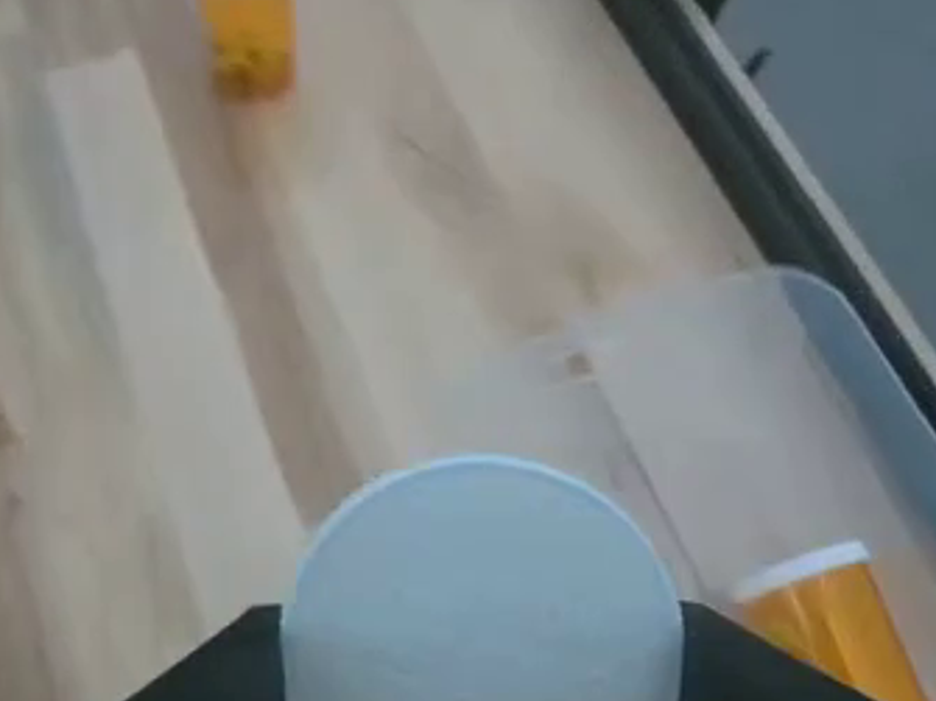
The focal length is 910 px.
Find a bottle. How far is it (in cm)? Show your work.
Position in the image: (252, 34)
Opposite edges: (210, 37), (294, 37)
Size in the image = 294 − 210 = 84 px
Real size ≈ 3.7 cm
Depth = focal length × real size ÷ size in the image = 910 × 3.7 ÷ 84 = 40.1 cm
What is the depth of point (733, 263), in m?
0.394
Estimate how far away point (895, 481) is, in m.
0.354
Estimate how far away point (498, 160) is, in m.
0.414
